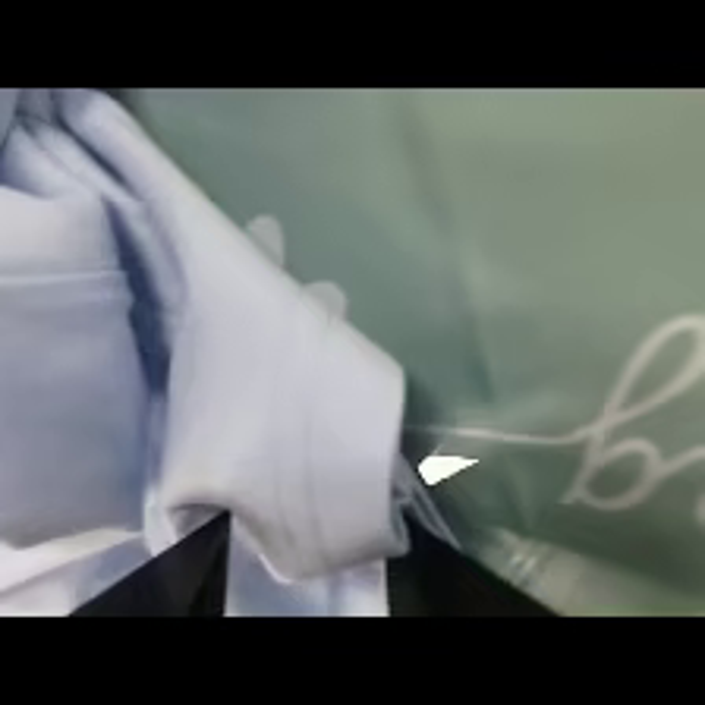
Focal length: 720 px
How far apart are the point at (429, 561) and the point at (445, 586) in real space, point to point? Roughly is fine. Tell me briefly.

The 3D distance between the point at (429, 561) and the point at (445, 586) comes to 12 millimetres.

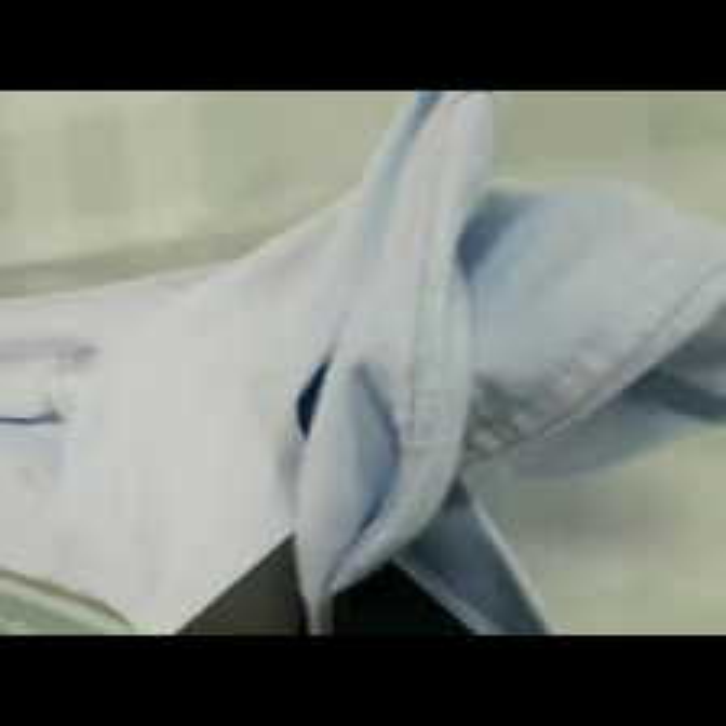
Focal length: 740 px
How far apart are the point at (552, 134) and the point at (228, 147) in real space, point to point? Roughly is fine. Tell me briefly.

The 3D distance between the point at (552, 134) and the point at (228, 147) comes to 114 millimetres.

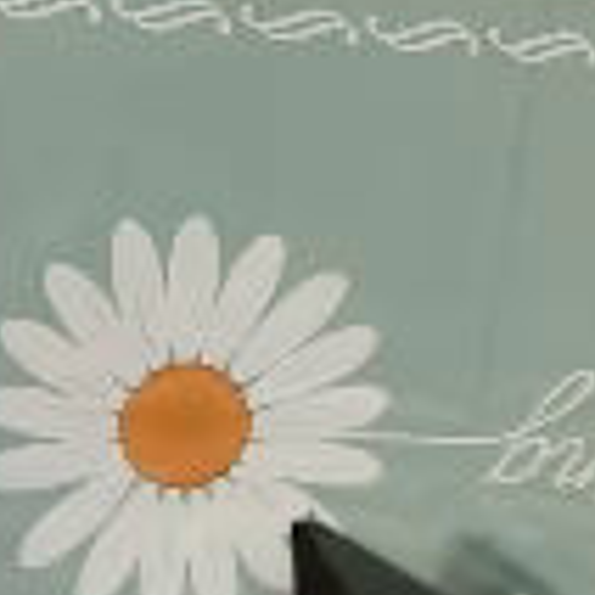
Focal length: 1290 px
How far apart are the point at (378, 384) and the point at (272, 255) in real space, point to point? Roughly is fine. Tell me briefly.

The 3D distance between the point at (378, 384) and the point at (272, 255) comes to 52 millimetres.

